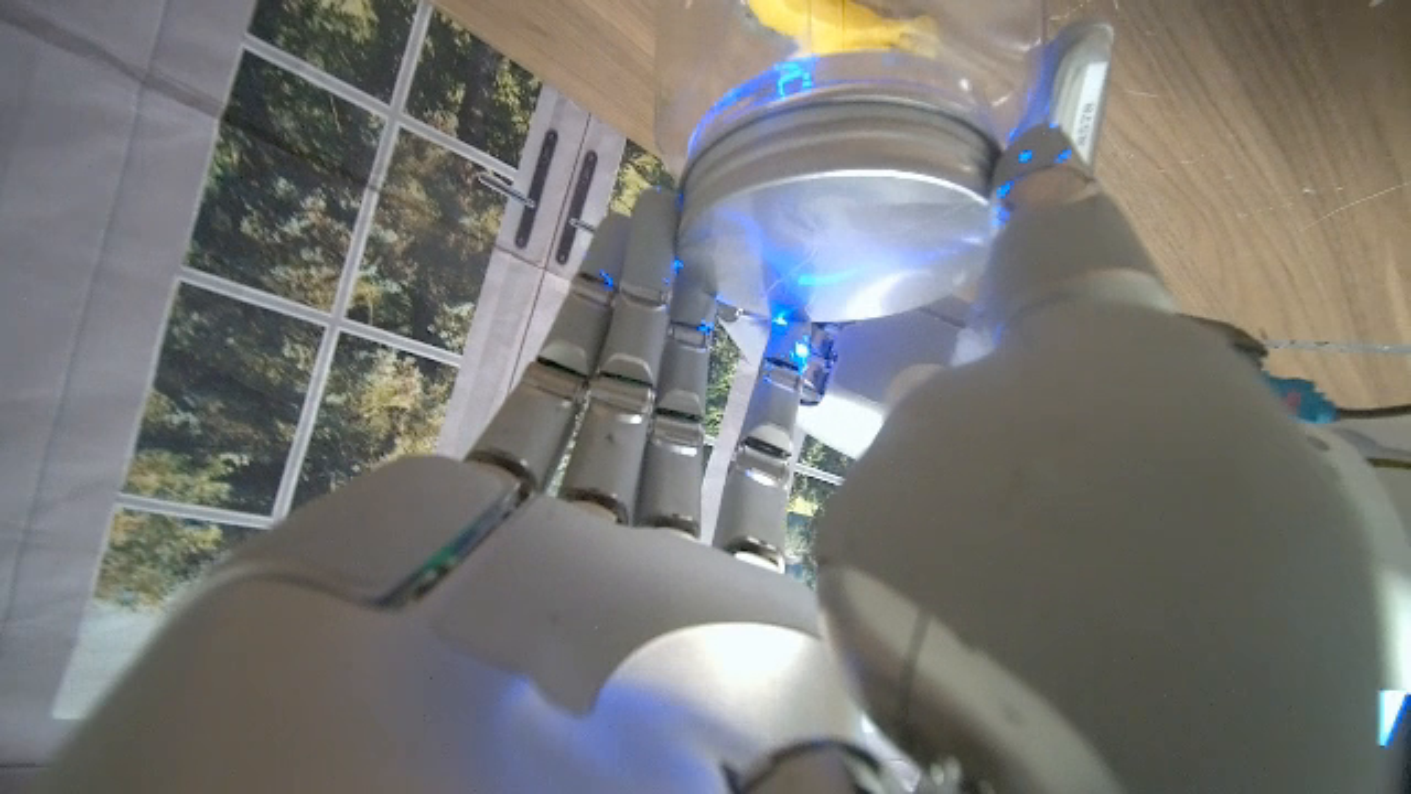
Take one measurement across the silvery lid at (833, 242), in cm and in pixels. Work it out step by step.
Physical span ≈ 5.6 cm
Endpoints: (828, 321), (845, 97)
Span in the image = √((845 − 828)² + (321 − 97)²) = 225 px
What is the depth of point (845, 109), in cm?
10.2
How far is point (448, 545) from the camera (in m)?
0.064
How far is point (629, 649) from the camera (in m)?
0.059
